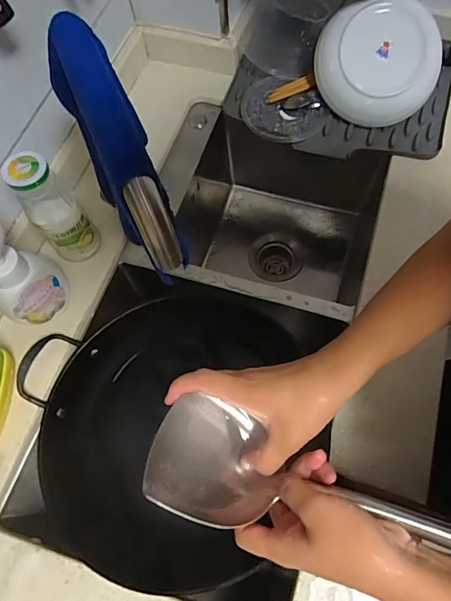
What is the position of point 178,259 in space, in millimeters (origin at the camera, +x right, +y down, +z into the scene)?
(-35, -31, 319)

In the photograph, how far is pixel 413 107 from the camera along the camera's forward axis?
25.51 inches

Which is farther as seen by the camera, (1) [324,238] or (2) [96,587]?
(1) [324,238]

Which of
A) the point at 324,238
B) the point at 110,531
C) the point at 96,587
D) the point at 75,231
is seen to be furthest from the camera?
the point at 324,238

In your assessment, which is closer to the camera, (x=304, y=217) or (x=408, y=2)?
(x=408, y=2)

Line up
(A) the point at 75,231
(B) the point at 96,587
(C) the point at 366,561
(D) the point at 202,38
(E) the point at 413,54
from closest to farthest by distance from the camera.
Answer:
(C) the point at 366,561 → (B) the point at 96,587 → (A) the point at 75,231 → (E) the point at 413,54 → (D) the point at 202,38

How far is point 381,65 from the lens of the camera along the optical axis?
2.061 feet

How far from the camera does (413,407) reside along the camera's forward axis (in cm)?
49.4

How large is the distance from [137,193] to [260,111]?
0.497 metres

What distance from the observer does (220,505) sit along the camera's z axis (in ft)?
0.995

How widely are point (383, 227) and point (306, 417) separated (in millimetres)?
400

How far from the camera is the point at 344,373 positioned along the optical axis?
0.306 m

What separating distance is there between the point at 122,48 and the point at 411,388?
27.62 inches

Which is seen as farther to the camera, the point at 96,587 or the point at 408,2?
the point at 408,2

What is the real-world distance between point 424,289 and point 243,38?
0.586 meters

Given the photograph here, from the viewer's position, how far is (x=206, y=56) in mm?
729

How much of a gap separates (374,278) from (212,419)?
0.341m

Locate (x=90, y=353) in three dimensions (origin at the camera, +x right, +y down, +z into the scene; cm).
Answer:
(-18.3, 7.3, 56.9)

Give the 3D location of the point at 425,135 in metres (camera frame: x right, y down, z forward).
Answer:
(0.326, -0.267, 0.663)

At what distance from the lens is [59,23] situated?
33.2cm

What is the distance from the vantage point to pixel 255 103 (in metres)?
0.700

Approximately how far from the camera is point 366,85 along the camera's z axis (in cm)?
63.8

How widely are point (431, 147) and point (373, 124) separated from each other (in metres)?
0.099
